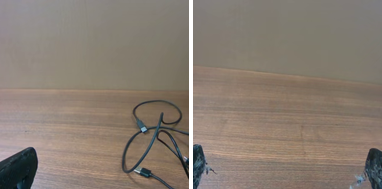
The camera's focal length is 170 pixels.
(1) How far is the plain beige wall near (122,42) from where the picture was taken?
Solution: 55.8 centimetres.
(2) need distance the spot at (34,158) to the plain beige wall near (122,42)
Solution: 52.0 centimetres.
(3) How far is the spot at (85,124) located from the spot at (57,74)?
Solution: 29.9 centimetres.
